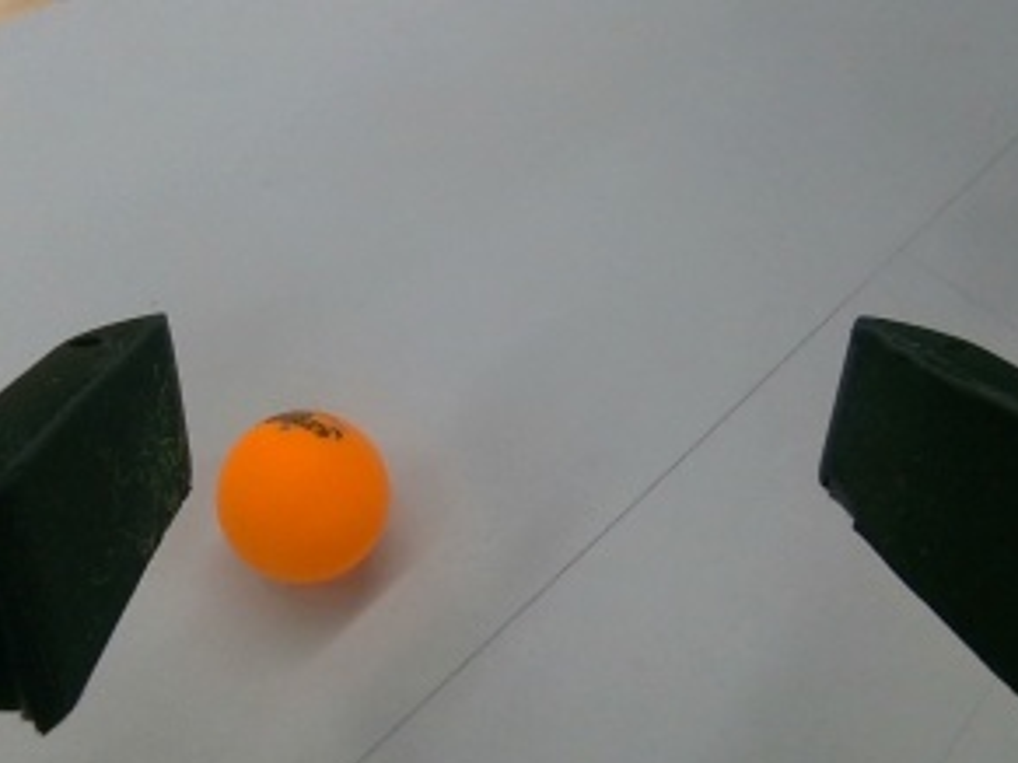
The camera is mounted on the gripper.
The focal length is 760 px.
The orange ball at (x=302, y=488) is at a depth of 16.1 cm.
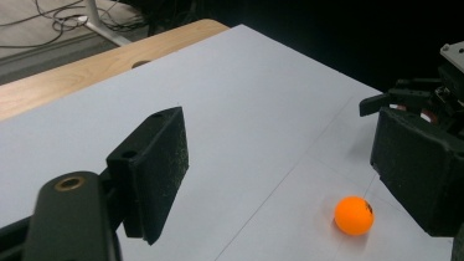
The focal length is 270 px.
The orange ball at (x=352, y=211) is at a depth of 27.2 cm.
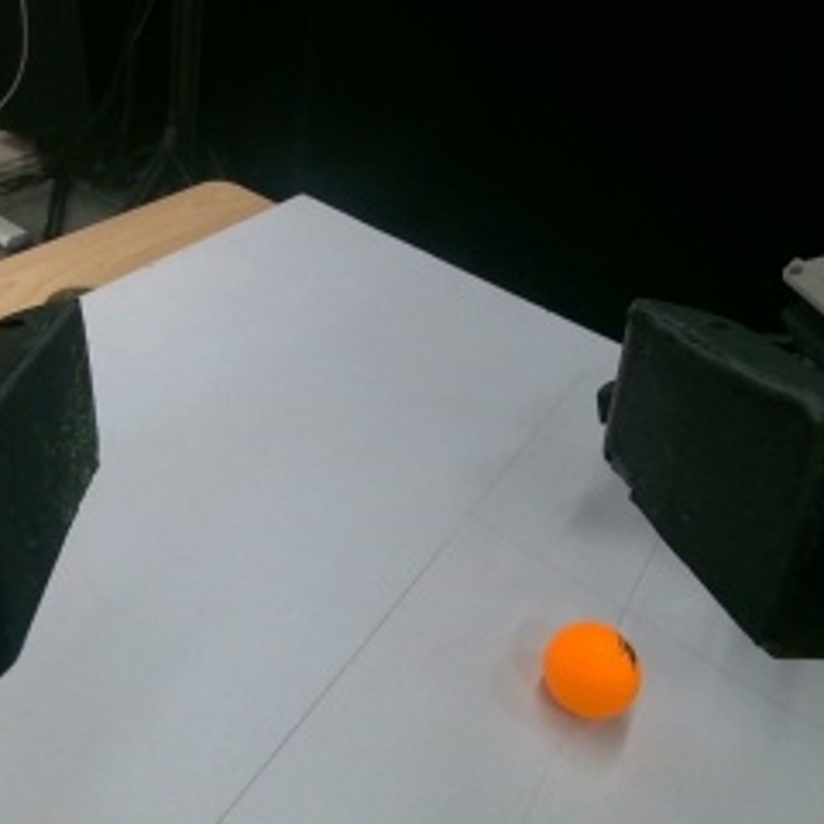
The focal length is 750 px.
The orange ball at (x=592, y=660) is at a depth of 31.2 cm.
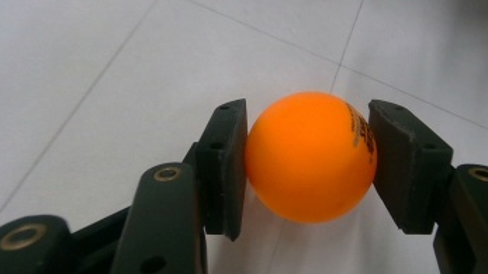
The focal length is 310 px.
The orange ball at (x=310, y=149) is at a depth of 7.2 cm.
